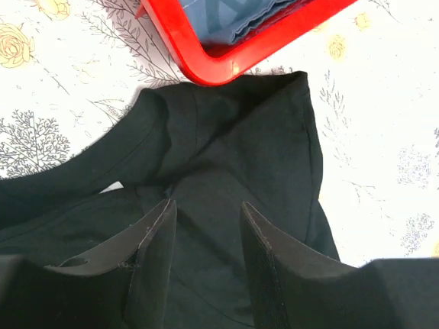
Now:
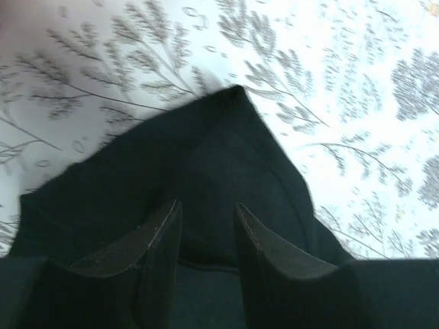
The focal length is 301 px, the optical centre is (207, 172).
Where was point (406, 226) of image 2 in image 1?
hidden
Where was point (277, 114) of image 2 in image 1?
[334, 155]
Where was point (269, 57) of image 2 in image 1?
[338, 119]
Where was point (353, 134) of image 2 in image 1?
[370, 183]
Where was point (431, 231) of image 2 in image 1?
hidden
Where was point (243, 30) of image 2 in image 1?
[330, 99]
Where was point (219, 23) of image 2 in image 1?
[320, 91]
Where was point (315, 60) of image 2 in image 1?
[361, 129]
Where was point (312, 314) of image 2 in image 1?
on the gripper
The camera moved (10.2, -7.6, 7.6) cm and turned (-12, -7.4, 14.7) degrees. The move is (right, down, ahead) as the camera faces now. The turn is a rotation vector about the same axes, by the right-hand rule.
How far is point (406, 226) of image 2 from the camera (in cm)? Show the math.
In image 1: hidden, so can't triangulate
Estimated depth ≈ 27.1 cm
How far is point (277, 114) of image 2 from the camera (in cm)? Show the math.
In image 1: (334, 155)
Lens distortion: small
Corrected for the turn = (334, 155) rotated by (12, 7.4, -14.7) degrees = (372, 46)
Parallax in x = 372 - 277 = 95 px
Pixels from centre = 372 - 207 = 165 px
Depth = (focal length * move right - pixels from centre * move ahead) / parallax = (301 * 10.2 - 165 * 7.6) / 95 = (3070.2 - 1254) / 95 = 1816.2 / 95 = 19.1 cm
